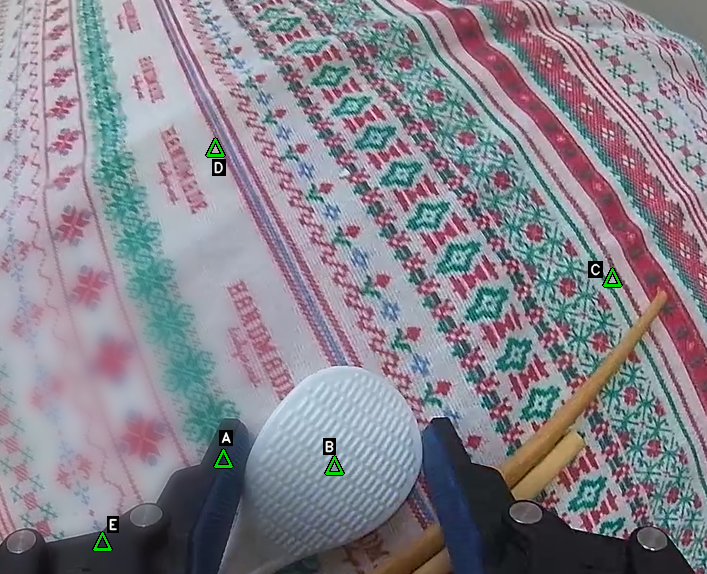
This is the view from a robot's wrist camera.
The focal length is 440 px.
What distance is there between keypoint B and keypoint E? 6.0 cm
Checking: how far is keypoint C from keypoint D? 15.5 cm
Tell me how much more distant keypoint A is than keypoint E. 3.4 cm
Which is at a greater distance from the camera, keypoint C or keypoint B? Keypoint C
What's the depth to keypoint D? 15.6 cm
